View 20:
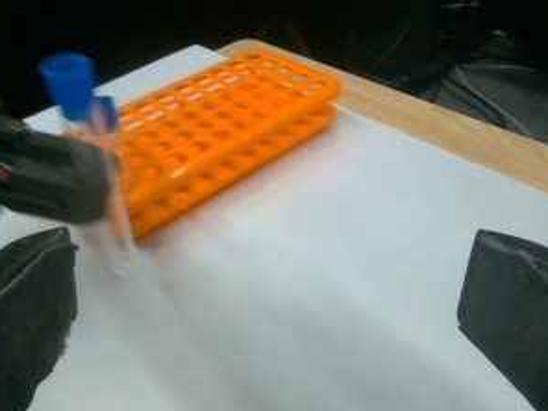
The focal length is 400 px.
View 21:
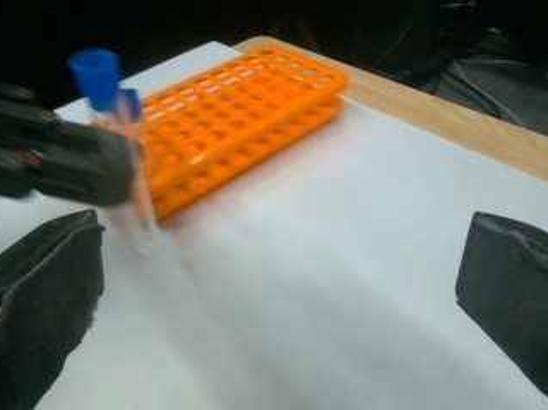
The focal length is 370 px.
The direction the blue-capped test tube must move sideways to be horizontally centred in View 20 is right.
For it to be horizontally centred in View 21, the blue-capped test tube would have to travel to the right.
